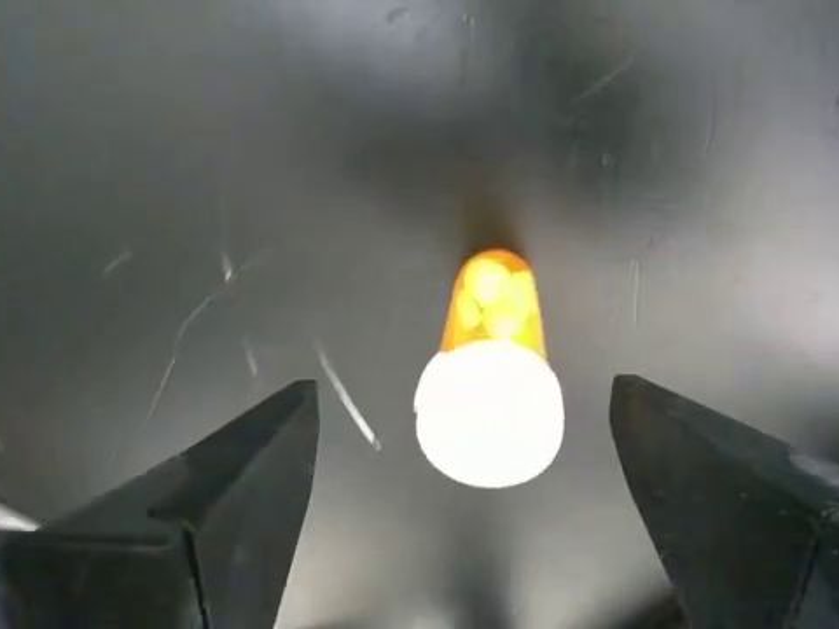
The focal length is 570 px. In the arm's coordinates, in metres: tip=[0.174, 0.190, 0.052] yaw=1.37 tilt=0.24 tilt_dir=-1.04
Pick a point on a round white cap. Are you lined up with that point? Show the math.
Round white cap: pixel (458, 427)
Going straight down, the gripper lands at: (494, 302)
Gap right in the picture ≈ -0.004 m
Gap up in the picture ≈ -0.007 m
Picture right, in the arm's axes = (cos(yaw), sin(yaw)) = (cos(1.37), sin(1.37)) = (0.199, 0.980)
Picture up, in the arm's axes = (-sin(yaw), cos(yaw)) = (-0.980, 0.199)
Move = gap right × picture right + gap up × picture up = -0.004 × (0.199, 0.980) + (-0.007) × (-0.980, 0.199) = (0.006, -0.005) m
New position = tip + move = (0.174, 0.190) + (0.006, -0.005) = (0.180, 0.185) m
Distance to move = √(0.006² + (-0.005)²) = 0.008 m
Lined up (within 0.02 m)? 0.008 < 0.02, so yes
